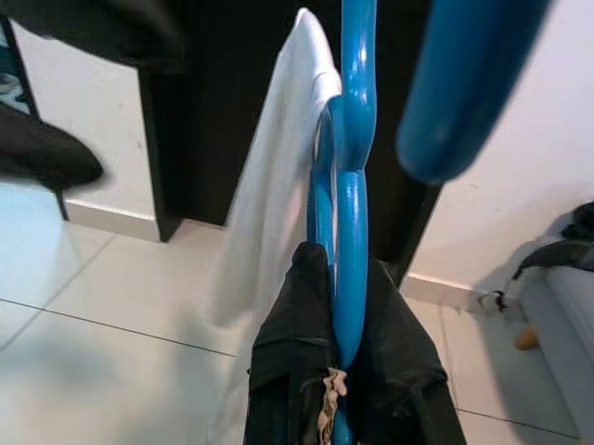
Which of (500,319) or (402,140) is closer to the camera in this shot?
(402,140)

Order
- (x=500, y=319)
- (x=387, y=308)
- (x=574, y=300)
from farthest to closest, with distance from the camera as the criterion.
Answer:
(x=500, y=319) > (x=574, y=300) > (x=387, y=308)

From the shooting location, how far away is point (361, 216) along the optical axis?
0.079 metres

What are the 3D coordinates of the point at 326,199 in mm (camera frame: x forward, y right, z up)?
(119, 10, 5)

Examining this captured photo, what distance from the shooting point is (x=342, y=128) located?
85 millimetres

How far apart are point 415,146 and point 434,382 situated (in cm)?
5.2

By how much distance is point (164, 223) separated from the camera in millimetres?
1185

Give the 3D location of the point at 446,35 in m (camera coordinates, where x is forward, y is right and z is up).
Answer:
(0.075, 0.030, 0.036)

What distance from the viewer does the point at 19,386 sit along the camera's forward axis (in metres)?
0.833

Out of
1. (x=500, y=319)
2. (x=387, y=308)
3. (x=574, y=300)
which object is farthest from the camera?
(x=500, y=319)

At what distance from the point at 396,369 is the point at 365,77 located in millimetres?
63

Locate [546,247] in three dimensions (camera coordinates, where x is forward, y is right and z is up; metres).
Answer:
(0.887, 0.592, -0.072)

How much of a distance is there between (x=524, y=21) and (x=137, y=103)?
3.385 ft

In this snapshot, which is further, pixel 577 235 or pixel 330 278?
pixel 577 235

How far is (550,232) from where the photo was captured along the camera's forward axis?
3.187 ft

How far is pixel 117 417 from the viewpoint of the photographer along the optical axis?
812 millimetres

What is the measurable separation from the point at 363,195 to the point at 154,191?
3.660ft

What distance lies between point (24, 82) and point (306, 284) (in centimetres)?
122.0

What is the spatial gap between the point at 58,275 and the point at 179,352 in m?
0.441

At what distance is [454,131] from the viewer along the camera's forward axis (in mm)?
81

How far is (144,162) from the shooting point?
106.2 centimetres

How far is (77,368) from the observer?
877mm
